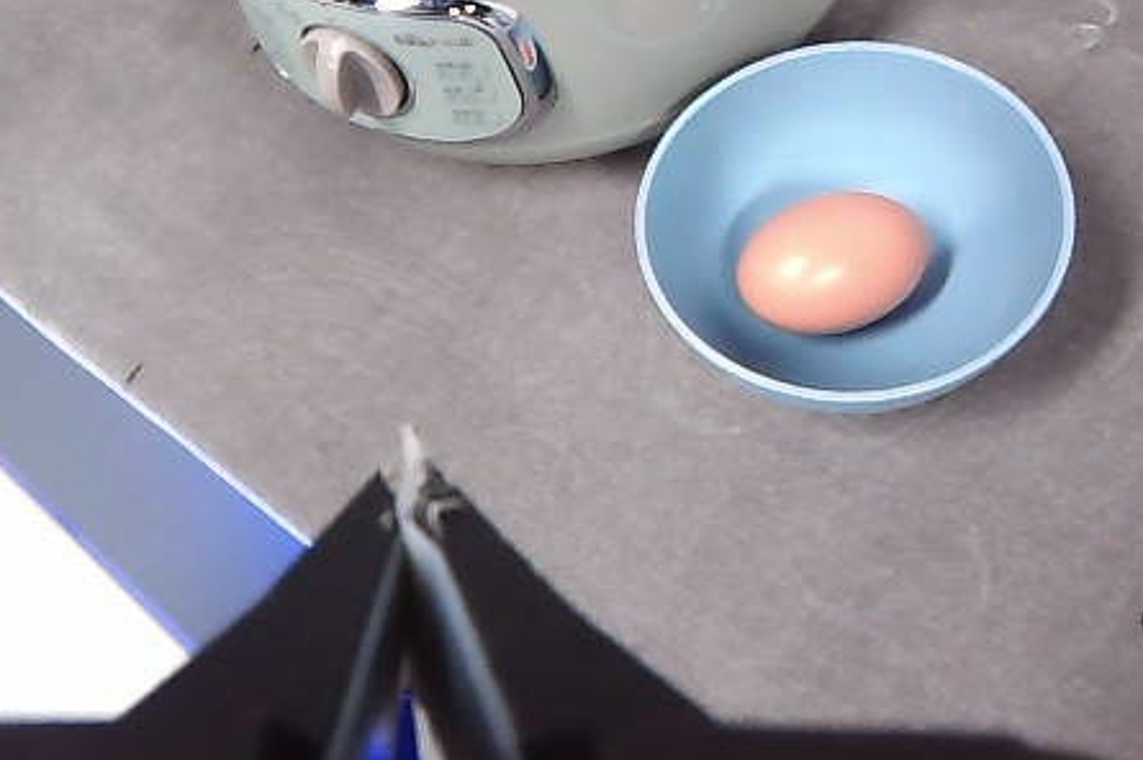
**Suppose another picture is butted against this photo's left edge. Is the egg at (828, 265) nearer that shared border than the opposite edge?**
No

**Suppose the robot wants the egg at (828, 265) to leave its view as fast as possible. Should it rotate the camera left or right?**
Left

